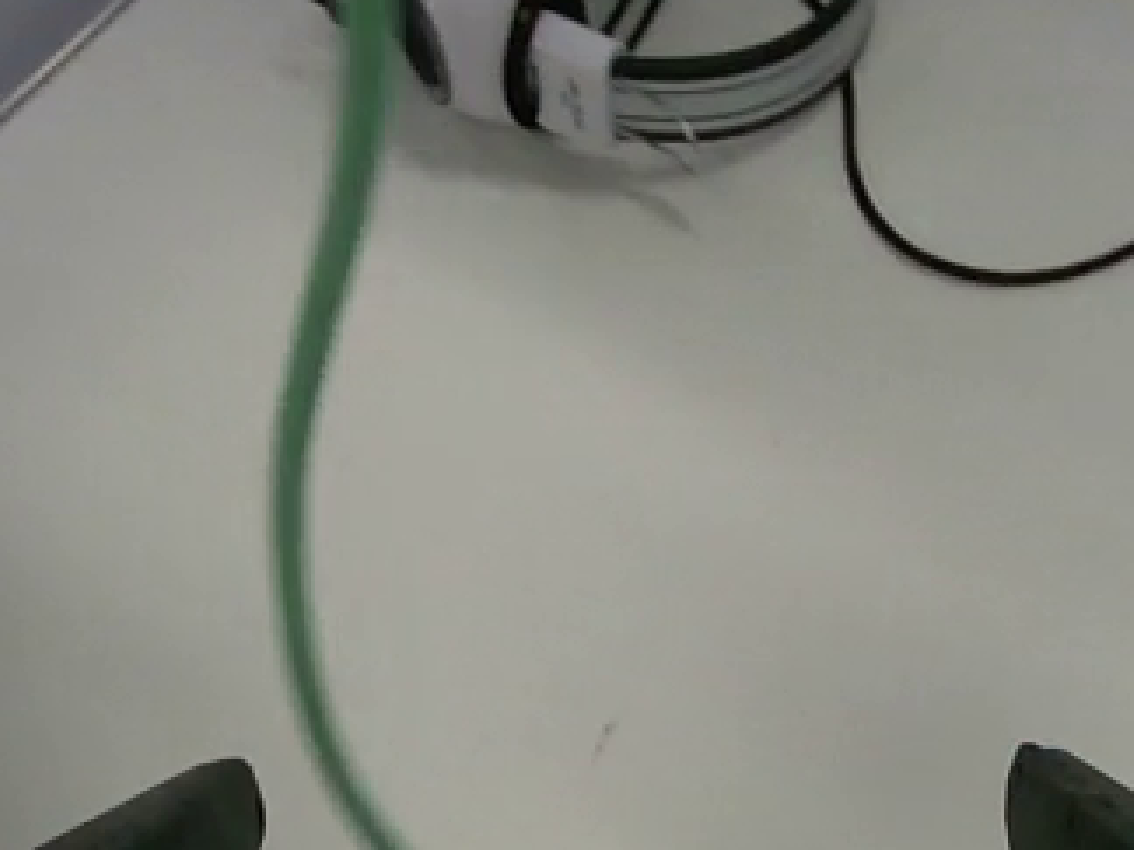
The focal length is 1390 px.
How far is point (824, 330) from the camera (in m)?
0.45
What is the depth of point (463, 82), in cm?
48.0
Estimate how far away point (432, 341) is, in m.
0.49
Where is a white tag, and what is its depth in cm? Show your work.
Position in the image: (575, 57)
Opposite edges: (570, 142), (578, 27)
Size in the image = √((578 − 570)² + (142 − 27)²) = 115 px
True size ≈ 4.0 cm
Depth = focal length × true size / size in the image = 1390 × 4.0 / 115 = 48.3 cm
